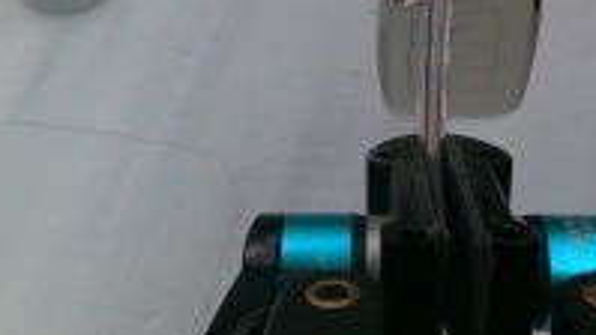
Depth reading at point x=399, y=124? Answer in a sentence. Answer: The depth of point x=399, y=124 is 31.2 centimeters.
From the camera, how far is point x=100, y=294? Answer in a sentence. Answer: The depth at point x=100, y=294 is 28.6 centimeters.
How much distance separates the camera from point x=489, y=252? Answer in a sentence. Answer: The range from the camera to point x=489, y=252 is 6.8 centimeters.
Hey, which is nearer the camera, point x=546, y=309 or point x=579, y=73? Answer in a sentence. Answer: Comparing point x=546, y=309 and point x=579, y=73, the smaller distance from the camera belongs to point x=546, y=309.
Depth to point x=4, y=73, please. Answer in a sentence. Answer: The camera's distance to point x=4, y=73 comes out to 35.0 centimeters.
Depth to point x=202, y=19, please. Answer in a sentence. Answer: As far as I can tell, point x=202, y=19 is 35.5 centimeters from the camera.
